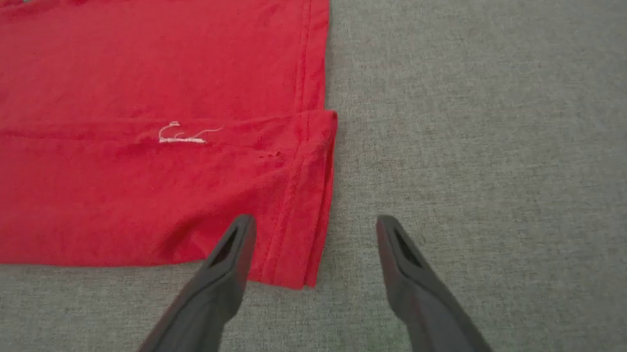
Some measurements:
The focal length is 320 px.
Can you tell how far pixel (360,58) is from the camera in cm? Leave out the unit.
Answer: 19.9
What's the z-distance of pixel (391,161) from the camera in cm? Leave out the unit.
Answer: 16.1
Pixel (125,79) and pixel (270,215): which of them is farther from the lens?
Answer: pixel (125,79)
Work out how far pixel (223,300) is from the camera's viewpoint. Give it in cm. Leave out the unit.
Answer: 7.9
